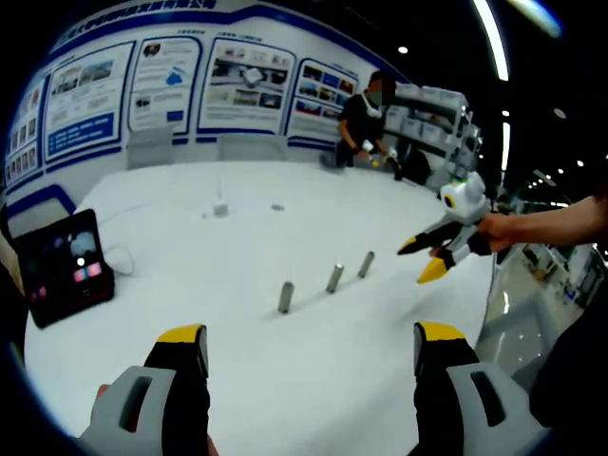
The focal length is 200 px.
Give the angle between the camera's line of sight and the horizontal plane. Approximately 29°
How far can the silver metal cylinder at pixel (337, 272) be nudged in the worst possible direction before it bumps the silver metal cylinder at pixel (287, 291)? Approximately 81 millimeters
